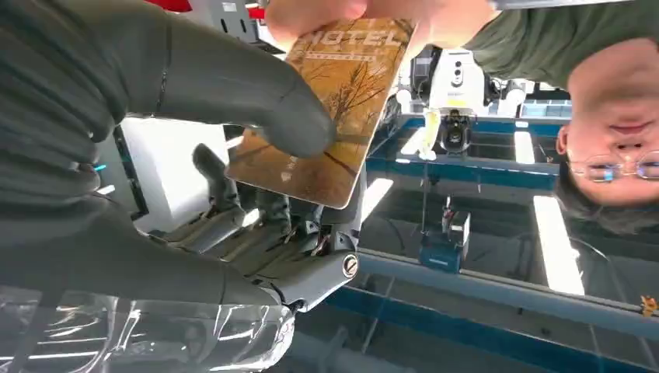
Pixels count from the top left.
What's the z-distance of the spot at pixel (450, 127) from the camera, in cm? 206.5 cm.
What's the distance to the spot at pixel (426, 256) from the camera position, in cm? It's about 221.7 cm away.
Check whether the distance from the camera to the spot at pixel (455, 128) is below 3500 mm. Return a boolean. True
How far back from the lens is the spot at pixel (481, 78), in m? 1.758 m.
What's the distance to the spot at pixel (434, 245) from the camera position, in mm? About 2227 mm.
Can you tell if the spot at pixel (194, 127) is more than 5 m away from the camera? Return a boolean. False
